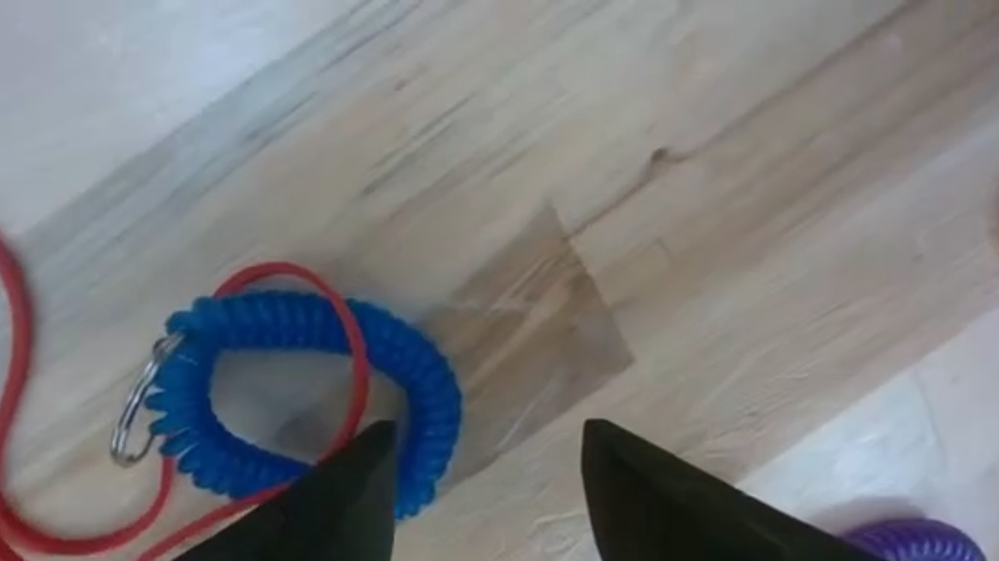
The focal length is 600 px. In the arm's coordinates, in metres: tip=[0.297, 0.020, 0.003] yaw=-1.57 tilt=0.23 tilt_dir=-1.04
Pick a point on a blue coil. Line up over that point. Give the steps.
Blue coil: at (259, 321)
Spot straight below the gripper: (477, 415)
Gap right in the image ~ -0.041 m
Gap up in the image ~ 0.024 m
Image right, in the arm's axes = (cos(yaw), sin(yaw)) = (cos(-1.57), sin(-1.57)) = (0.001, -1.000)
Image up, in the arm's axes = (-sin(yaw), cos(yaw)) = (1.000, 0.001)
Move = gap right * image right + gap up * image up = -0.041 * (0.001, -1.000) + 0.024 * (1.000, 0.001) = (0.024, 0.041) m
Goal = tip + move = (0.297, 0.020) + (0.024, 0.041) = (0.321, 0.061) m
Length of the move = sqrt(0.024**2 + 0.041**2) = 0.048 m
Lined up before the move (within 0.02 m)? 0.048 >= 0.02, so no
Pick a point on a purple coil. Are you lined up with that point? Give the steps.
Purple coil: at (912, 543)
Spot straight below the gripper: (477, 415)
Gap right in the image ~ 0.116 m
Gap up in the image ~ -0.044 m
Image right, in the arm's axes = (cos(yaw), sin(yaw)) = (cos(-1.57), sin(-1.57)) = (0.001, -1.000)
Image up, in the arm's axes = (-sin(yaw), cos(yaw)) = (1.000, 0.001)
Move = gap right * image right + gap up * image up = 0.116 * (0.001, -1.000) + (-0.044) * (1.000, 0.001) = (-0.044, -0.116) m
Goal = tip + move = (0.297, 0.020) + (-0.044, -0.116) = (0.253, -0.096) m
Length of the move = sqrt((-0.044)**2 + (-0.116)**2) = 0.124 m
Lined up (within 0.02 m)? 0.124 >= 0.02, so no
